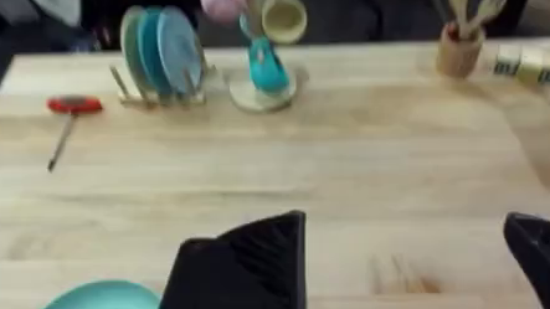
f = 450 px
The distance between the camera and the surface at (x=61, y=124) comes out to 685 mm.
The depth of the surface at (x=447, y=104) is 632 mm.
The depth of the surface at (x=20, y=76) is 759 mm.
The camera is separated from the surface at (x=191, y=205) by 577 mm.
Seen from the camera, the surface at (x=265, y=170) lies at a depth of 597 mm.
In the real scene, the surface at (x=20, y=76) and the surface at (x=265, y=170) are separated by 448 mm, point to point.
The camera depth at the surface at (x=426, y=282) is 483 mm.
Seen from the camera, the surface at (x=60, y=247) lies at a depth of 561 mm.
